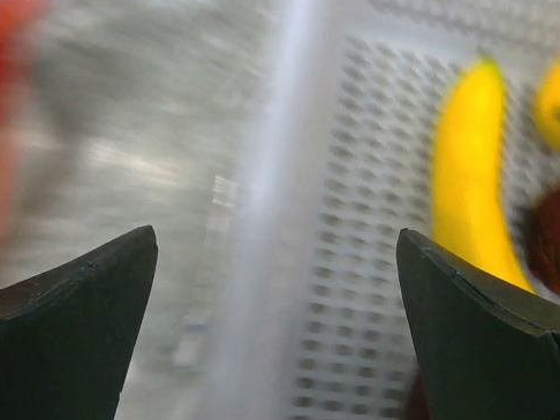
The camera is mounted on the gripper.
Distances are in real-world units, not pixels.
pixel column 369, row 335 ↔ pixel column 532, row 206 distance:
4.9in
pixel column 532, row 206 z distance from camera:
10.4in
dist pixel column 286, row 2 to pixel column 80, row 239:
6.8in
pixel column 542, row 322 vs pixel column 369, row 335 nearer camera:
pixel column 542, row 322
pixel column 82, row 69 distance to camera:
9.4in
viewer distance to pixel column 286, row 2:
10.2in
